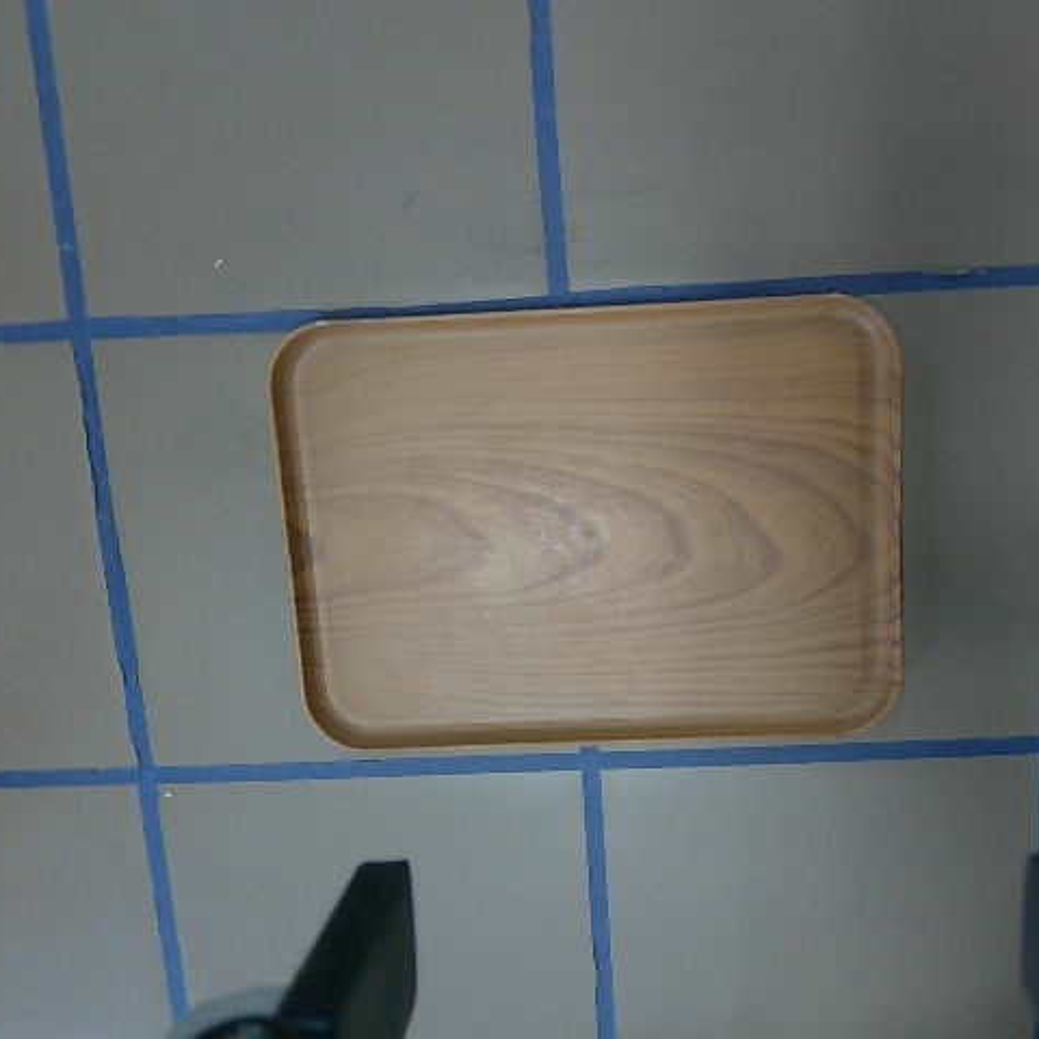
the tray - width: 12.2 in
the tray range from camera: 20.2 in
